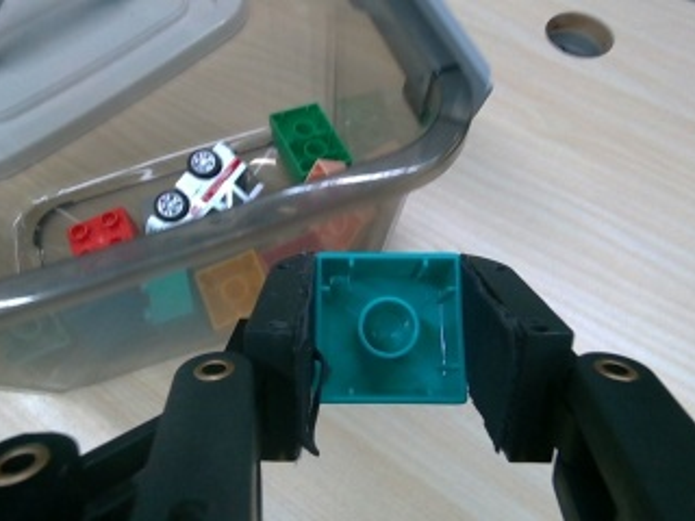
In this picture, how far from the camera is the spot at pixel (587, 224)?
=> 10.9 inches
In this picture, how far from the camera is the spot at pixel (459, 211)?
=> 11.1 inches
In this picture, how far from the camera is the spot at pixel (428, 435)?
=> 9.0 inches
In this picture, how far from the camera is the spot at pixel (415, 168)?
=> 5.4 inches
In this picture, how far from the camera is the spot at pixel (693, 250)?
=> 10.6 inches
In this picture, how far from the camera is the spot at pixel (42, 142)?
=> 11.8 inches
